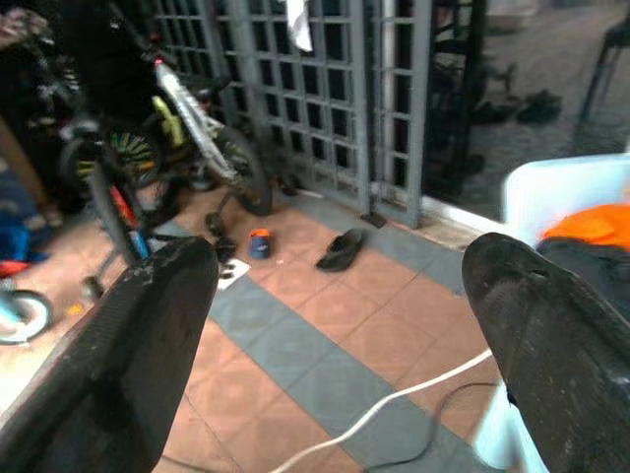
[request] Quick one: pixel (142, 250) or pixel (595, 432), which is farther out from the camera?
[reply] pixel (142, 250)
[request] Checking: how far is pixel (416, 193) from my camera right now, in cm? Number only.
[reply] 138.7
[request] is pixel (572, 316) further away than 4 centimeters from cam
(Y/N)
[reply] Y
[request] Depth estimate for pixel (190, 413), please. Give it in cm. Number only.
[reply] 104.2
[request] What's the range from the camera to pixel (384, 387), in cm? Number only.
[reply] 103.5
[request] What's the range from the camera to pixel (580, 121), in cm? Number only.
[reply] 107.8
